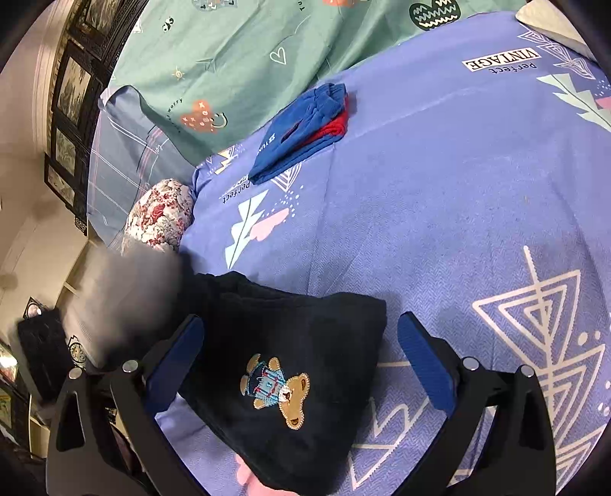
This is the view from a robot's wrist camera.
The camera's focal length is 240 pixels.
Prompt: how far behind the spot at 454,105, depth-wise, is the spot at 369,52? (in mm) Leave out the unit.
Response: 180

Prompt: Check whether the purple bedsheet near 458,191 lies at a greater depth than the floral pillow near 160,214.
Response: No

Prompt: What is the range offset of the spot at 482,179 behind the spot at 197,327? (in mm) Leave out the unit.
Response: 52

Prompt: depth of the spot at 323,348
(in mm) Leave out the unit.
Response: 145

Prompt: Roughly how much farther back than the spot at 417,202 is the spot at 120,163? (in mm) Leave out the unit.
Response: 594

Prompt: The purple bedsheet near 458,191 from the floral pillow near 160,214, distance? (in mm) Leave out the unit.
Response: 819

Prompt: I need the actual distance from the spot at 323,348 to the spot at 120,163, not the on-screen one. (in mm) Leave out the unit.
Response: 1156

